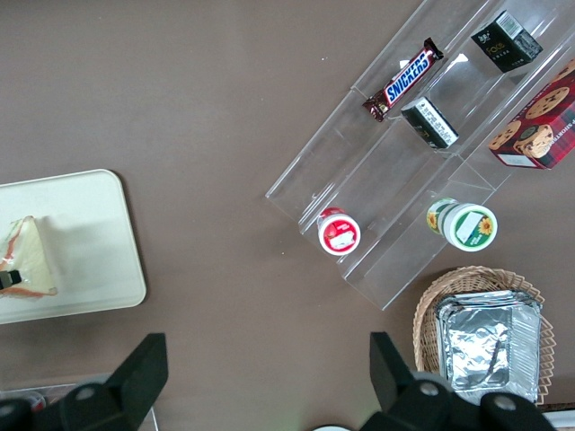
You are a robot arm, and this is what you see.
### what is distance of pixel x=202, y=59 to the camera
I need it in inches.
22.2 inches from the camera.

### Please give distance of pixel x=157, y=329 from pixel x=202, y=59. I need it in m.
It comes to 0.490 metres.

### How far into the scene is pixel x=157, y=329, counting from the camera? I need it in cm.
Estimated at 67.7 centimetres.

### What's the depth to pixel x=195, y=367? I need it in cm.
Roughly 66.3 centimetres from the viewpoint.

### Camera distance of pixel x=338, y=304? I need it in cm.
About 63.7 centimetres.

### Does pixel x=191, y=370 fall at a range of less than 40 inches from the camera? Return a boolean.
true

